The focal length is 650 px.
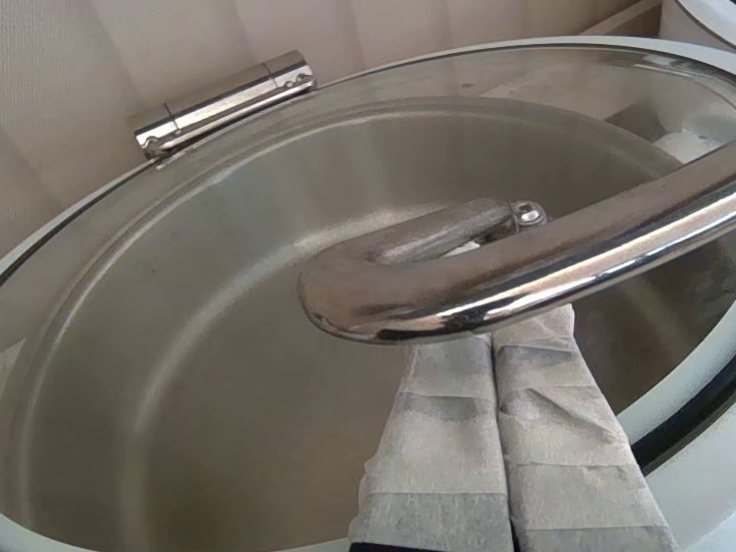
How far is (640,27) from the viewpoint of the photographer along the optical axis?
1.906 ft

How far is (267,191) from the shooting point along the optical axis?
1.196 feet

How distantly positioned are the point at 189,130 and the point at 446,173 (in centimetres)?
15.7

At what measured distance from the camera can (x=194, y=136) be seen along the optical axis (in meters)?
0.403

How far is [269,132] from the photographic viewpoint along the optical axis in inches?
14.43

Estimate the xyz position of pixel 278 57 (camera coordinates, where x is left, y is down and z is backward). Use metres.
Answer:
(0.056, -0.138, -0.423)

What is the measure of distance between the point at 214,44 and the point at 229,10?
0.023 meters

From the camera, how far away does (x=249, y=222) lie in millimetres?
365

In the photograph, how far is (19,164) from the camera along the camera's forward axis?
0.411m

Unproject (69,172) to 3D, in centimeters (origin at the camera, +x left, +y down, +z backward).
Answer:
(18.6, -6.5, -42.7)

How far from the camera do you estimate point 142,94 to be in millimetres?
425

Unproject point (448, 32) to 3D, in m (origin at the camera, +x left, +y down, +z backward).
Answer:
(-0.065, -0.191, -0.511)

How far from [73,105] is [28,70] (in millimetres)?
29

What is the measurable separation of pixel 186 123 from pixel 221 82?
4.0 centimetres

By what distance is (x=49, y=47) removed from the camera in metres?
0.389

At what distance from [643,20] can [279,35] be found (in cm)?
34.6

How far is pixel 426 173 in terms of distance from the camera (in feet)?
1.195
